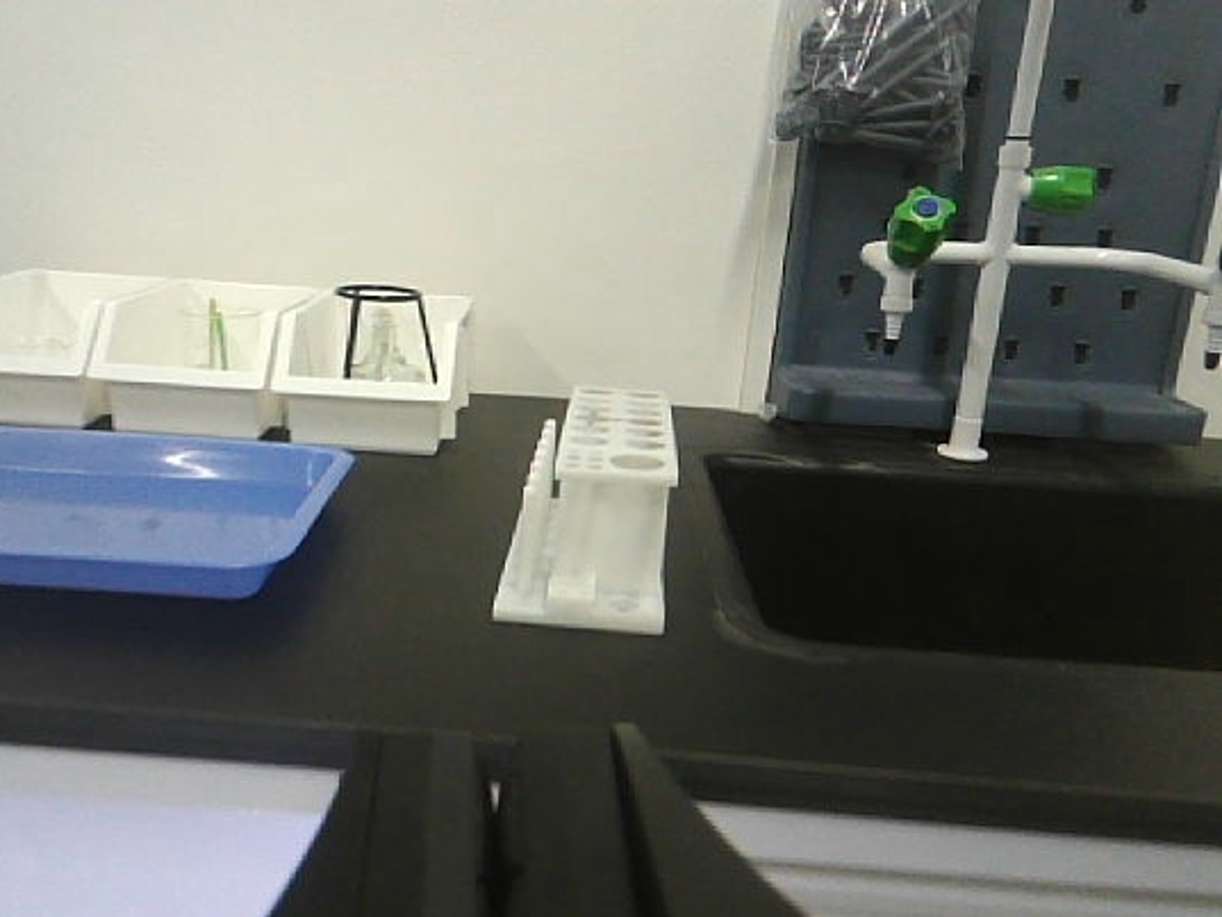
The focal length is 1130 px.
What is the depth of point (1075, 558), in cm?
101.1
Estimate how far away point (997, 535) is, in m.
1.012
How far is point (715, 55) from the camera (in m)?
1.117
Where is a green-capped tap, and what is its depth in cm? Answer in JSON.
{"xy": [920, 217], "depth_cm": 81.8}
